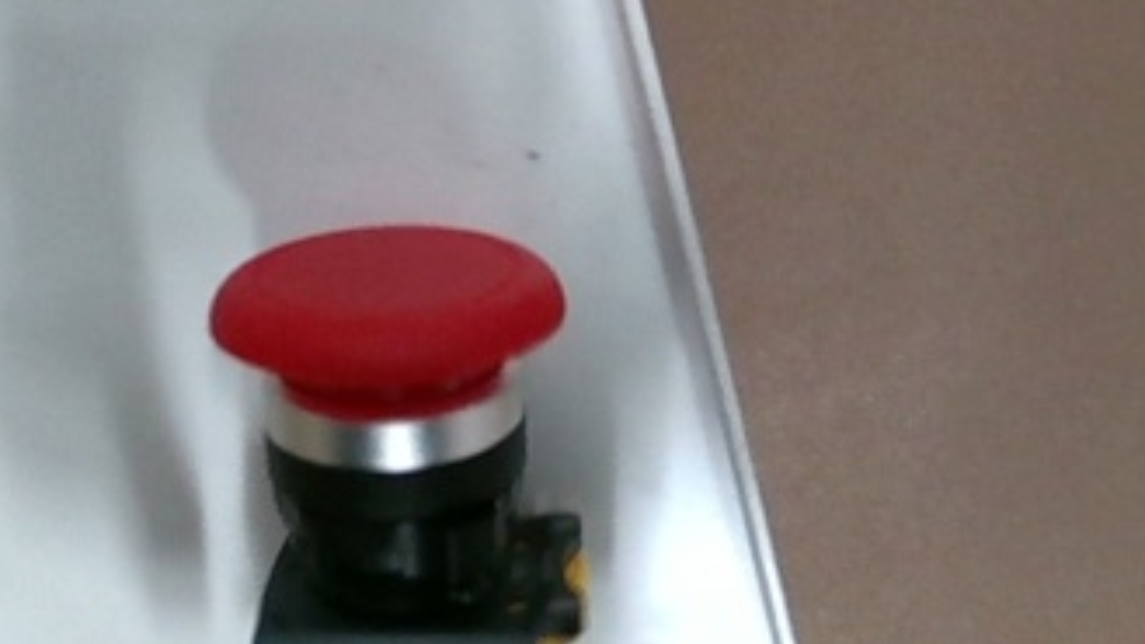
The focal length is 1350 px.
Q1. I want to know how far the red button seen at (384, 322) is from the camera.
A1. Estimated at 13.9 cm.

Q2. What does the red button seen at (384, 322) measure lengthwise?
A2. 3.7 cm end to end.

